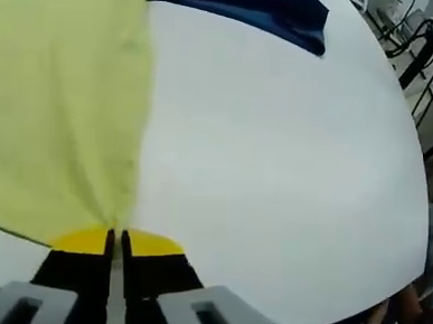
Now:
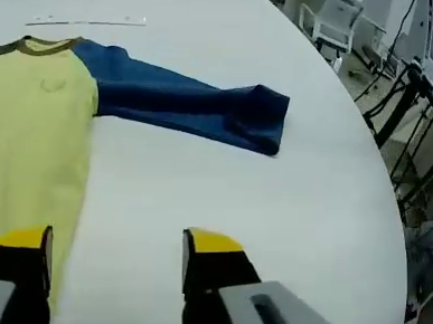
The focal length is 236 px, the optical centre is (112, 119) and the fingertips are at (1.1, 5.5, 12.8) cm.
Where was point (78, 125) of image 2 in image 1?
[133, 7]
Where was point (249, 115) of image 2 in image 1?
[294, 16]
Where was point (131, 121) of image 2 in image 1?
[186, 7]
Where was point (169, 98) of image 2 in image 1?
out of view
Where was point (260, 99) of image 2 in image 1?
[306, 1]
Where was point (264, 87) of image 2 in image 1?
out of view
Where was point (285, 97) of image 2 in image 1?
[325, 8]
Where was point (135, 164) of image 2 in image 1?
[200, 43]
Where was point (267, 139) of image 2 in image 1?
[315, 38]
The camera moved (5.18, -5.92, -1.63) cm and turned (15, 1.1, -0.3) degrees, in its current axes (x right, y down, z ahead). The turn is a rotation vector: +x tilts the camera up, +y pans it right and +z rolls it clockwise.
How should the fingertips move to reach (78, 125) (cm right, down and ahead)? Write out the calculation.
Same point in image 1: (133, 7)
Lens distortion: too large to triangulate
Depth by eye ≈ 25.5 cm
Right of the camera = (x - centre x) * depth / focal length = (78 - 112) * 25.5 / 236 = -3.7 cm
Down from the camera = (y - centre y) * depth / focal length = (125 - 119) * 25.5 / 236 = 0.6 cm
From the fingertips = (right, down, depth) - fingertips = (-3.7, 0.6, 25.5) - (1.1, 5.5, 12.8) = (-4.8, -4.9, 12.7) cm
Would closing now pinch that exact spot? no
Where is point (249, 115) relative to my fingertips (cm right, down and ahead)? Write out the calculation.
Same point in image 1: (294, 16)
Lens distortion: too large to triangulate
Depth by eye ≈ 24.3 cm
Right of the camera ≈ 16.0 cm
Down from the camera ≈ -0.5 cm
From the fingertips = (right, down, depth) - fingertips = (16.0, -0.5, 24.3) - (1.1, 5.5, 12.8) = (14.9, -6.0, 11.5) cm
Would closing now pinch that exact spot? no
